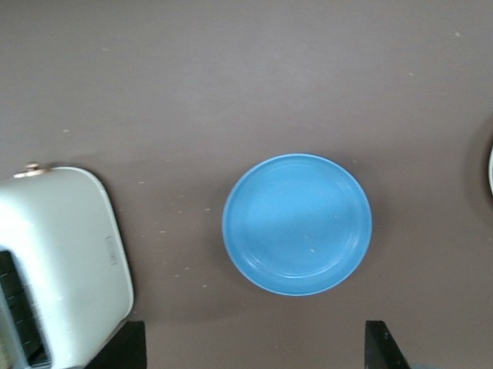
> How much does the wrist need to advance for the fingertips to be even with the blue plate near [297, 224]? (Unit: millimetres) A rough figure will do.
349
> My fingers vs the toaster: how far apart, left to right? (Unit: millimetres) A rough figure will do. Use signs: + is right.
-223
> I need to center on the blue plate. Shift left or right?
right
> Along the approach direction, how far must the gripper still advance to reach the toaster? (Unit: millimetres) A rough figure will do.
204
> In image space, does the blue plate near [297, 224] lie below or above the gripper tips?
above
